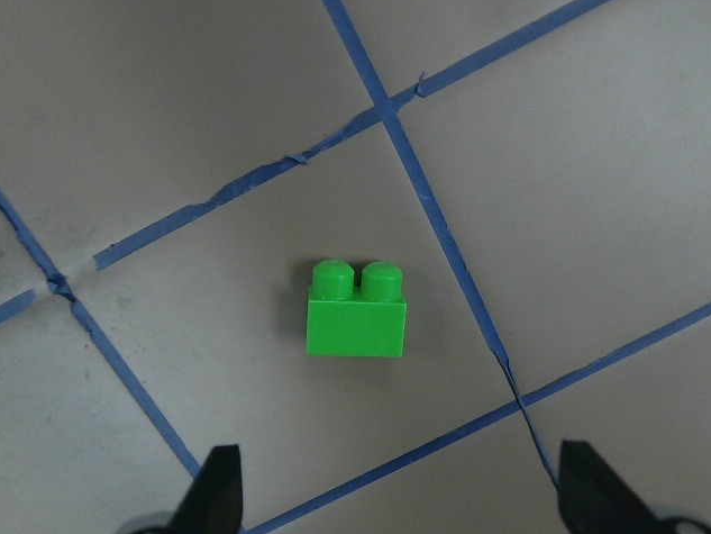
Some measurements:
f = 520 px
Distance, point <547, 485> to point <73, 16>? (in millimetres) 463 mm.
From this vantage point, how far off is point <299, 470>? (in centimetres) 39.5 cm.
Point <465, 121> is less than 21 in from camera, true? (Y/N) Y.
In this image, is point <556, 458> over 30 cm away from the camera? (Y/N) Y.
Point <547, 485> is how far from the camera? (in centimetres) 41.6 cm.
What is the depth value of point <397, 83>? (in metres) 0.324 m.
